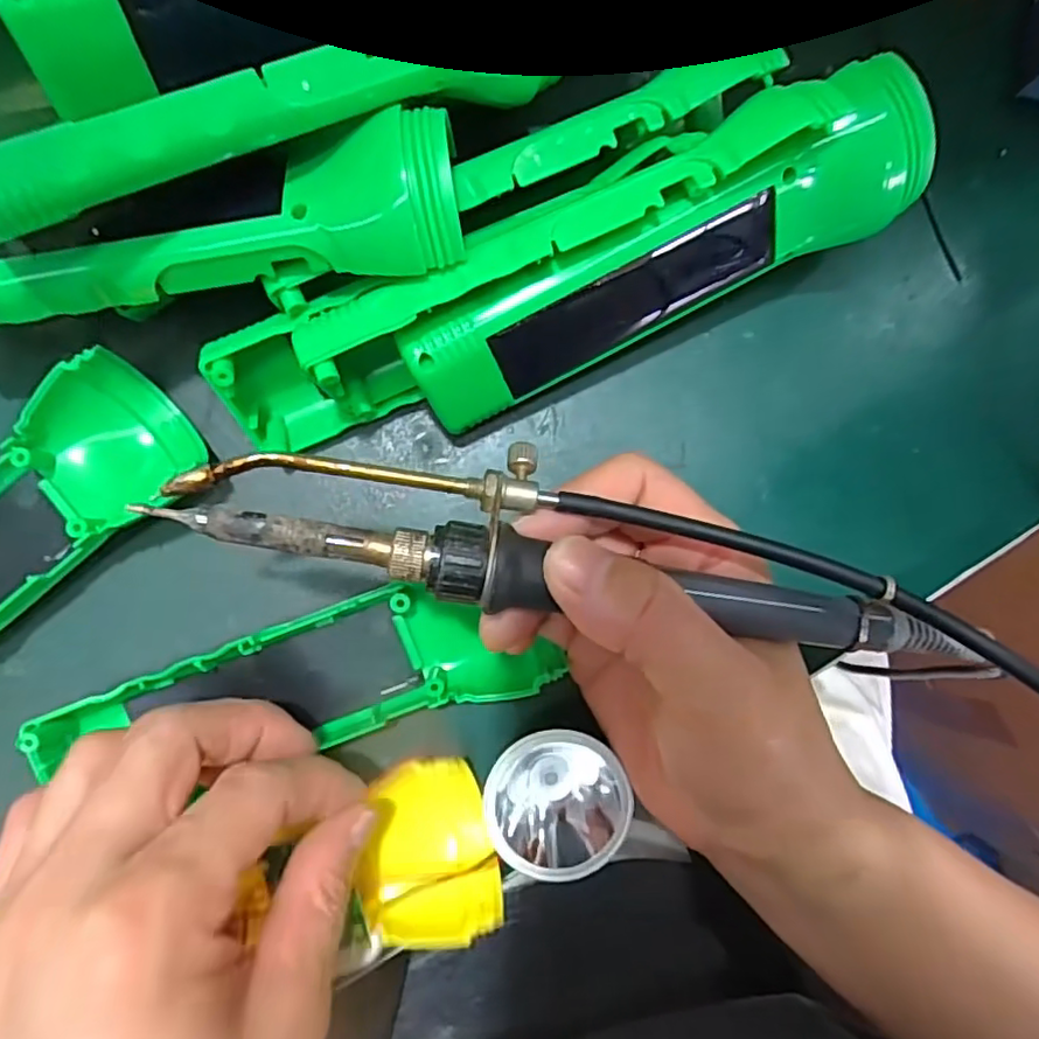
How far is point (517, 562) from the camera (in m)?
0.159
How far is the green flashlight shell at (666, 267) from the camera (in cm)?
21.7
